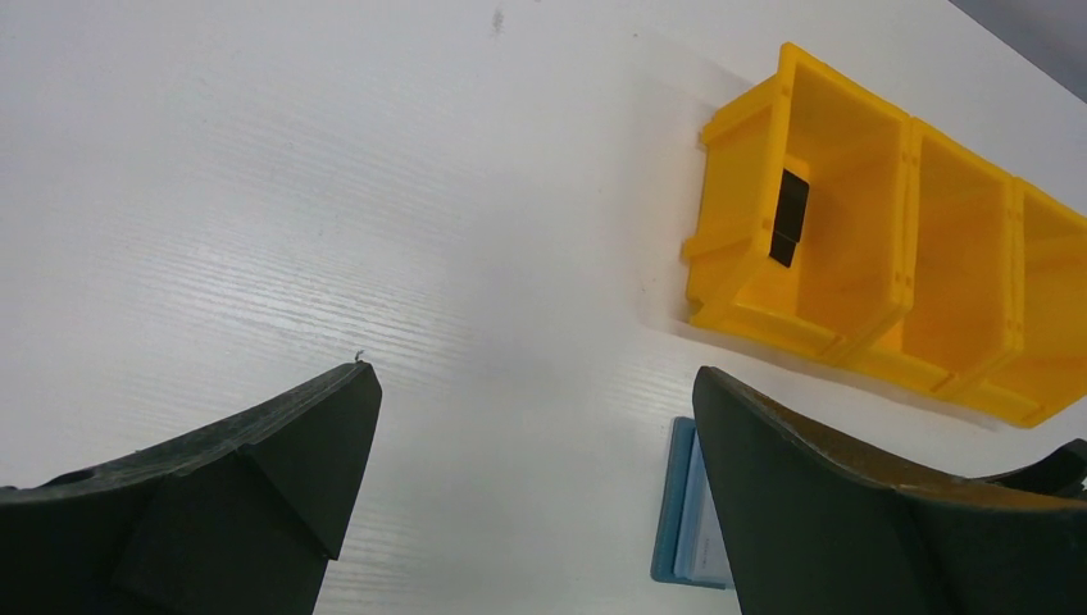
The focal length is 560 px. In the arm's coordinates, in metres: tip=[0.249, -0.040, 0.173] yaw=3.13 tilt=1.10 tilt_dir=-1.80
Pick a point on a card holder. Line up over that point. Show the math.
Card holder: pixel (677, 511)
Going straight down, the gripper lands at: (424, 389)
Error right in the image ≈ 0.160 m
Error up in the image ≈ -0.073 m
Image right, in the arm's axes = (cos(yaw), sin(yaw)) = (cos(3.13), sin(3.13)) = (-1.000, 0.012)
Image up, in the arm's axes = (-sin(yaw), cos(yaw)) = (-0.012, -1.000)
Move = error right × image right + error up × image up = 0.160 × (-1.000, 0.012) + (-0.073) × (-0.012, -1.000) = (-0.159, 0.075) m
New position = tip + move = (0.249, -0.040) + (-0.159, 0.075) = (0.090, 0.035) m
Length of the move = √((-0.159)² + 0.075²) = 0.176 m
Lined up to begin with (within 0.02 m)? 0.176 ≥ 0.02, so no
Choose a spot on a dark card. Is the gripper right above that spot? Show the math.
Dark card: pixel (790, 218)
Going straight down, the gripper lands at: (424, 389)
Error right in the image ≈ 0.270 m
Error up in the image ≈ 0.134 m
Image right, in the arm's axes = (cos(yaw), sin(yaw)) = (cos(3.13), sin(3.13)) = (-1.000, 0.012)
Image up, in the arm's axes = (-sin(yaw), cos(yaw)) = (-0.012, -1.000)
Move = error right × image right + error up × image up = 0.270 × (-1.000, 0.012) + 0.134 × (-0.012, -1.000) = (-0.272, -0.131) m
New position = tip + move = (0.249, -0.040) + (-0.272, -0.131) = (-0.023, -0.171) m
Length of the move = √((-0.272)² + (-0.131)²) = 0.302 m
Lined up (within 0.02 m)? 0.302 ≥ 0.02, so no
